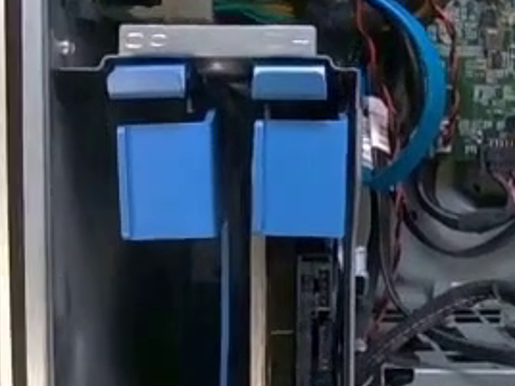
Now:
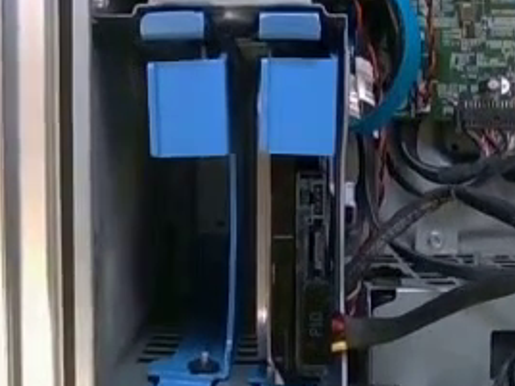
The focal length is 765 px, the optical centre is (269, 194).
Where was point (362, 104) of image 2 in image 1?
[375, 152]
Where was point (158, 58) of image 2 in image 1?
[130, 120]
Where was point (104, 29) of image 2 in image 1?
[67, 83]
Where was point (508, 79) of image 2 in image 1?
out of view
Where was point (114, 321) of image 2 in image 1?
out of view
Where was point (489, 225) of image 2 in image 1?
out of view
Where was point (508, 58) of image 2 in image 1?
out of view
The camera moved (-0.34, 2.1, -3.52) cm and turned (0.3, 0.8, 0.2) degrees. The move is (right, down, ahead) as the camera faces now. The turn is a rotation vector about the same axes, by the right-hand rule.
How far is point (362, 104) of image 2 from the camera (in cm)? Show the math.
Match in image 1: (375, 152)
Lens distortion: small
With the camera's turn undone = (375, 152) rotated by (-0.3, -0.8, -0.2) degrees = (364, 156)
Parallax in y = 156 - 104 = 52 px
Pixels from centre = 156 - 194 = -38 px
Depth = (focal length * move down - pixels from centre * move ahead) / parallax = (765 * 2.1 - (-38) * (-3.52)) / 52 = (1606.5 - 133.76) / 52 = 1472.74 / 52 = 28.3 cm
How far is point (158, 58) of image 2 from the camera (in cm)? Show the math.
Match in image 1: (130, 120)
Lens distortion: small
With the camera's turn undone = (130, 120) rotated by (-0.3, -0.8, -0.2) degrees = (119, 124)
Parallax in y = 124 - 58 = 66 px
Pixels from centre = 124 - 194 = -70 px
Depth = (focal length * move down - pixels from centre * move ahead) / parallax = (765 * 2.1 - (-70) * (-3.52)) / 66 = (1606.5 - 246.4) / 66 = 1360.1 / 66 = 20.6 cm
